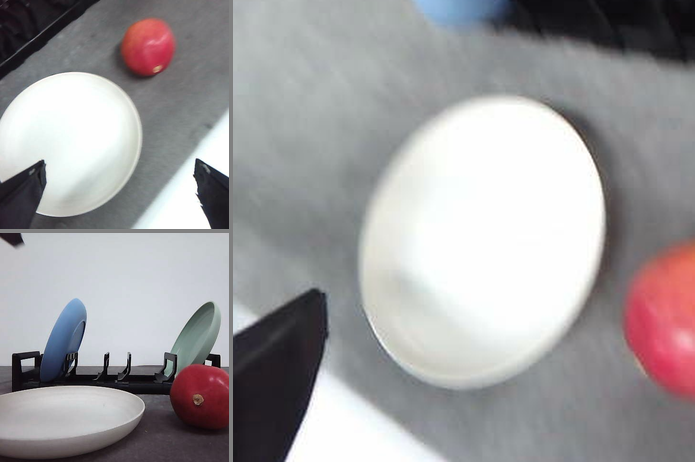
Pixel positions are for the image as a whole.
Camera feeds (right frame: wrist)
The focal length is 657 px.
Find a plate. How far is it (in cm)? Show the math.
Pixel: (484, 235)
Opposite edges: (482, 98), (482, 387)
Apparent size = 387 − 98 = 289 px
Physical size ≈ 20.5 cm
Distance = focal length × physical size / apparent size = 657 × 20.5 / 289 = 46.6 cm
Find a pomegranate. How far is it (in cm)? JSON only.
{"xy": [688, 316], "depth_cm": 31.2}
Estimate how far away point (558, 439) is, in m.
0.397
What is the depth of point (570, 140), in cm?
44.4
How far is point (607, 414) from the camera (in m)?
0.388
